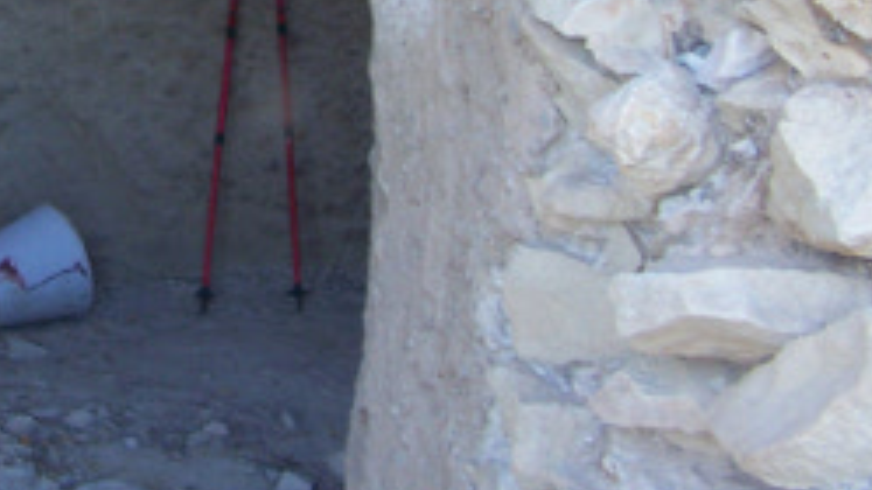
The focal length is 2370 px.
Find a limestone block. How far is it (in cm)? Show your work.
Pixel: (726, 309)
Endpoints: (611, 316), (866, 299)
Size in the image = √((866 - 611)² + (316 - 299)²) = 256 px
Actual size ≈ 30.0 cm
Depth = focal length · actual size / size in the image = 2370 · 30.0 / 256 = 277.7 cm
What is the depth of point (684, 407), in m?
2.820
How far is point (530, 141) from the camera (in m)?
3.027
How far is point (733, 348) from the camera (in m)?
2.786
